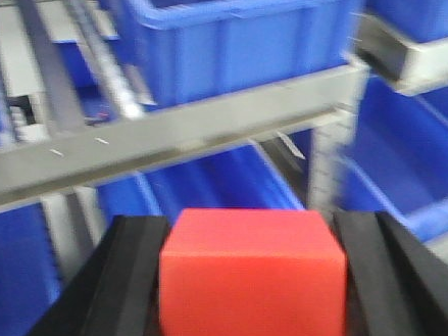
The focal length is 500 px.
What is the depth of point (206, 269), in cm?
9.1
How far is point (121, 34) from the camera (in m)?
0.796
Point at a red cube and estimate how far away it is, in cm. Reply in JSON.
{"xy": [253, 278], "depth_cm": 9.2}
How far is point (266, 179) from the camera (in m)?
0.967
